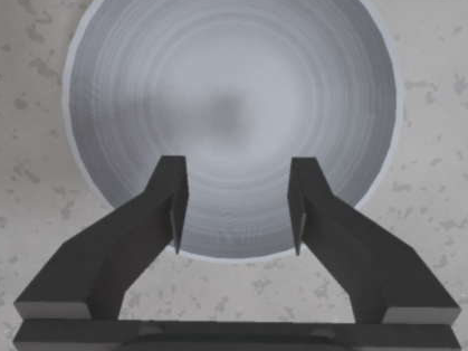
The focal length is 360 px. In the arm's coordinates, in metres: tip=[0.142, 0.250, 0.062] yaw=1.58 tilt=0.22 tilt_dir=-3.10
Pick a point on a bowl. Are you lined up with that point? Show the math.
Bowl: pixel (232, 87)
Where the gripper would land: (239, 123)
Gap right in the image ≈ -0.004 m
Gap up in the image ≈ 0.020 m
Image right, in the arm's axes = (cos(yaw), sin(yaw)) = (cos(1.58), sin(1.58)) = (-0.009, 1.000)
Image up, in the arm's axes = (-sin(yaw), cos(yaw)) = (-1.000, -0.009)
Move = gap right × image right + gap up × image up = -0.004 × (-0.009, 1.000) + 0.020 × (-1.000, -0.009) = (-0.020, -0.004) m
Target = tip + move = (0.142, 0.250) + (-0.020, -0.004) = (0.122, 0.246) m
Length of the move = √((-0.020)² + (-0.004)²) = 0.02040 m
Lined up (within 0.02 m)? 0.02040 ≥ 0.02, so no
